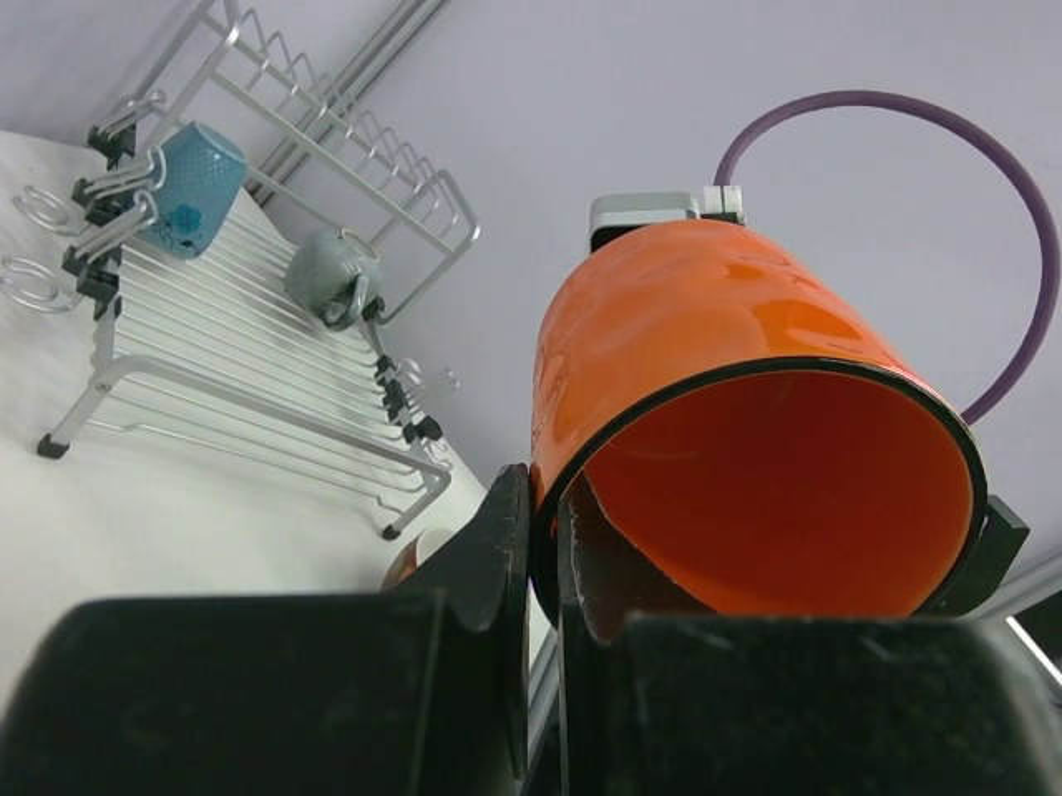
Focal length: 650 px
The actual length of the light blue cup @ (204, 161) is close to 114 mm.
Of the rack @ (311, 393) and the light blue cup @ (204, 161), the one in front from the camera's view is the light blue cup.
